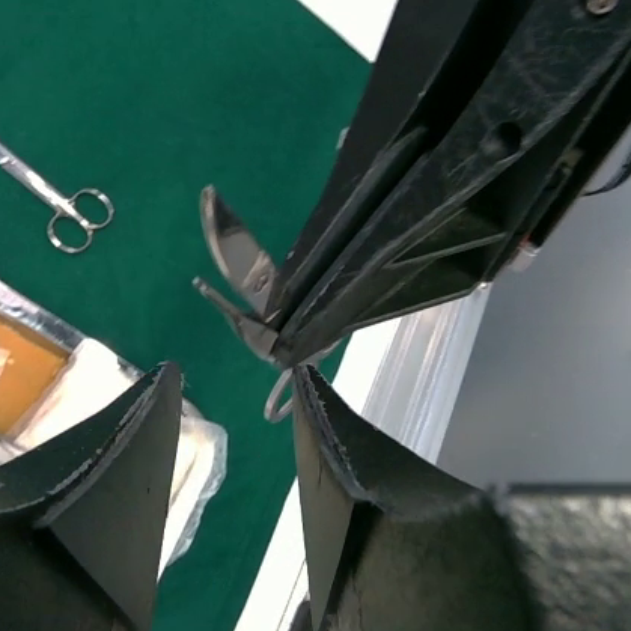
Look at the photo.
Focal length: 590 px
1. If I wanted my jaws lined up with the scissors seen at (x=65, y=207), how far would I slide sideways, in inches? No need to be exact. Leave out the unit. Use signs: + is left.
5
2. How far back from the lens is the scissors seen at (x=65, y=207), in inches? No need to be exact. Leave out the unit.
16
